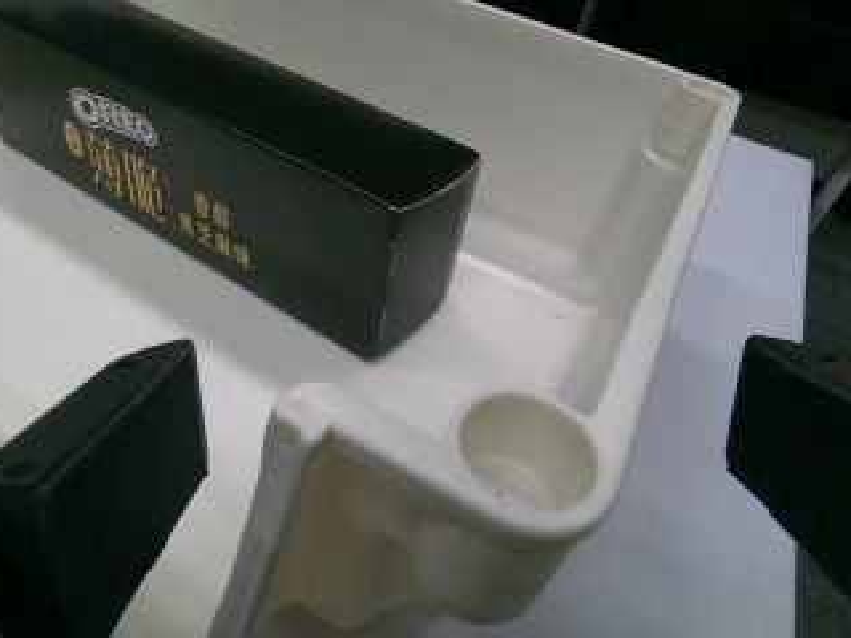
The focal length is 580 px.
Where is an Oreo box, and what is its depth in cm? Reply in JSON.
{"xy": [214, 187], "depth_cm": 17.5}
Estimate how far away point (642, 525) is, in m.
0.16
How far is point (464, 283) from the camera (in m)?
0.22
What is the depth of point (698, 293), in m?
0.25
